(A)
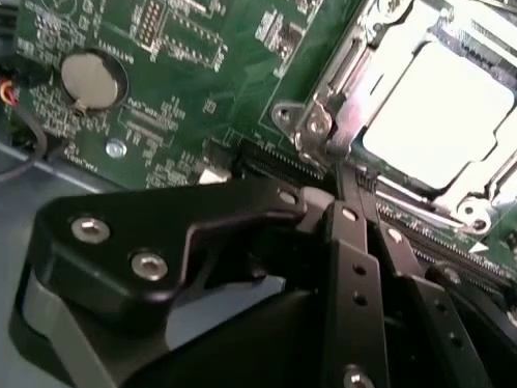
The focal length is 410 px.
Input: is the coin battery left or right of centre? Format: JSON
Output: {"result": "left"}
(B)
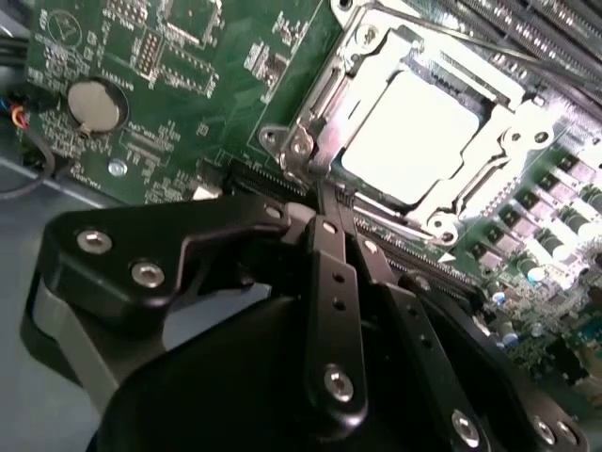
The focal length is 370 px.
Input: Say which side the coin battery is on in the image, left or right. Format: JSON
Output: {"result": "left"}
